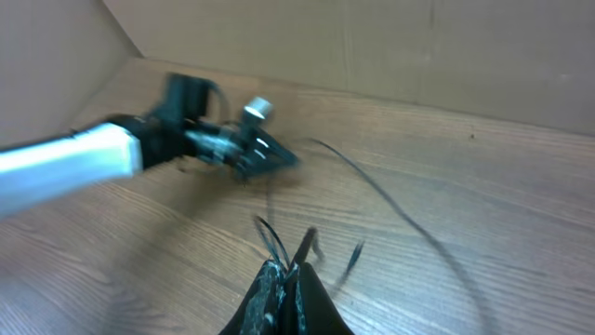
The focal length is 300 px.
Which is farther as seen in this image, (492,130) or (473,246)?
(492,130)

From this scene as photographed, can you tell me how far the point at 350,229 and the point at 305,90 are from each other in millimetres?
345

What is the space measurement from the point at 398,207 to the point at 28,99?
915 mm

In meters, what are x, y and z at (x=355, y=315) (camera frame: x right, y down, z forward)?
(0.088, 0.218, 0.437)

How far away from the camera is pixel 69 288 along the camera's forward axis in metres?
0.569

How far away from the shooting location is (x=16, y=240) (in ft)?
2.169

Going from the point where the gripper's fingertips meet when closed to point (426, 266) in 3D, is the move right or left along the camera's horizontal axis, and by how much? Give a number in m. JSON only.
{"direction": "right", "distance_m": 0.197}

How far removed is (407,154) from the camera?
0.553m

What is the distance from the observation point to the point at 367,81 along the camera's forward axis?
613mm

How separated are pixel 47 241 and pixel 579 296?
934mm

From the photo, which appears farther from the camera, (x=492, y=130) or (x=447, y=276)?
(x=492, y=130)

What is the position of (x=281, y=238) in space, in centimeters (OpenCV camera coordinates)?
(-2.4, 12.6, 52.3)

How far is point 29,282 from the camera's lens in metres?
0.597

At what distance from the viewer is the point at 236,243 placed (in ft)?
1.765

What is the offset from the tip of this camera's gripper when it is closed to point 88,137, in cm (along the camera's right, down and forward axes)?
(-23.8, -6.8, 25.1)

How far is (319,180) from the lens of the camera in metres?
0.567

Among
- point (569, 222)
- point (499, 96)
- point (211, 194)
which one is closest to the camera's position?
point (569, 222)

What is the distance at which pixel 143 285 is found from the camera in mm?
537

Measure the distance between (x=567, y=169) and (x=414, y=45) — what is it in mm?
314

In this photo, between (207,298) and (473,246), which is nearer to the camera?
(473,246)

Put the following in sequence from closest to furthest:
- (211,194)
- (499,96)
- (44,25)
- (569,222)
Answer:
(569,222)
(499,96)
(211,194)
(44,25)

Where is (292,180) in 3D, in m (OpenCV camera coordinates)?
(-0.005, 0.028, 0.579)

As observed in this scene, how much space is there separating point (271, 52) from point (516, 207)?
0.546 metres

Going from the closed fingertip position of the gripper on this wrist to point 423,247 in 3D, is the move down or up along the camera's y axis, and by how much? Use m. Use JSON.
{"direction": "down", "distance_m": 0.091}

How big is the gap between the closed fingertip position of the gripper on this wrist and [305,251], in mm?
418

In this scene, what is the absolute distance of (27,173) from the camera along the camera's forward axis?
293 millimetres

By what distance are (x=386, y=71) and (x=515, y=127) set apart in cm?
24.8
